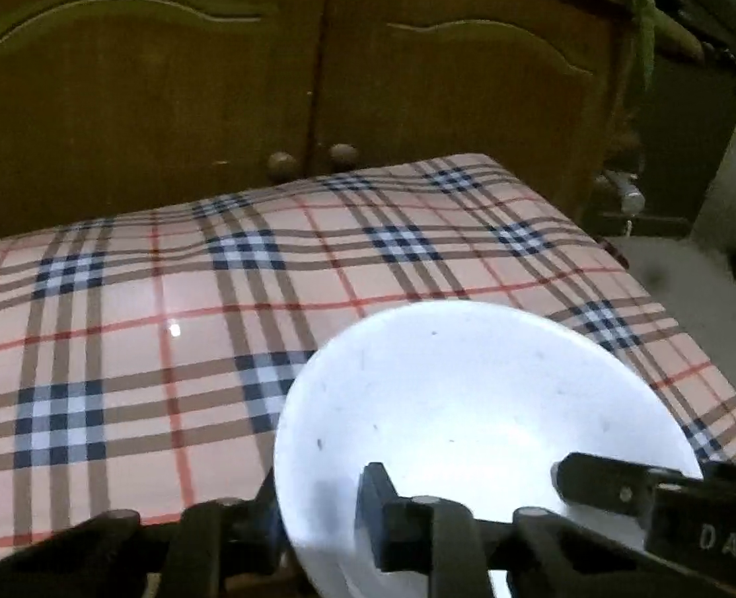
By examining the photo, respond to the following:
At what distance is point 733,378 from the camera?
1108mm

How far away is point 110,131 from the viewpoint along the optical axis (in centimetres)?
36.2

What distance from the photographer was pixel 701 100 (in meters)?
1.325

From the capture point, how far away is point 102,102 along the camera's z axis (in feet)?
1.129

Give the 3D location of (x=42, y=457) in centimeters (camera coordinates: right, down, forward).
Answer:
(-12.7, 5.8, 15.4)

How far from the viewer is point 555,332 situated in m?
0.196

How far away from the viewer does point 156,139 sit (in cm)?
38.4

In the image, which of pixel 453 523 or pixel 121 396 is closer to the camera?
pixel 453 523

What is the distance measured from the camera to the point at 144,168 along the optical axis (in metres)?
0.393

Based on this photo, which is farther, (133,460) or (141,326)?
(141,326)

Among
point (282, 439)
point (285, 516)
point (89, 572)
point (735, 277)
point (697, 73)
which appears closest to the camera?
point (89, 572)

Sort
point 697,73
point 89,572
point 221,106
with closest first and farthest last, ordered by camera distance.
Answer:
point 89,572 < point 221,106 < point 697,73

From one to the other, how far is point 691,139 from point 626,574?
6.184 ft

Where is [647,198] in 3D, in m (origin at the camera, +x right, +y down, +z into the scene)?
(0.991, -0.384, 1.526)

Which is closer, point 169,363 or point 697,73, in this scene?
point 169,363

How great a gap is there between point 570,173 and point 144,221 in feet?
1.637

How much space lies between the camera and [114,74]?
13.22 inches

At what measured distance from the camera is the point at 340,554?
0.423ft

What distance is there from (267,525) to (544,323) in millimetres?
144

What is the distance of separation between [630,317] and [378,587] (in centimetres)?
25.5

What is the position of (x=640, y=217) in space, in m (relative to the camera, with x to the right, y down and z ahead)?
(0.987, -0.322, 1.579)

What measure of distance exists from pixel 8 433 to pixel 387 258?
22.9 centimetres

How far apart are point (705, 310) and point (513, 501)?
1.605 meters
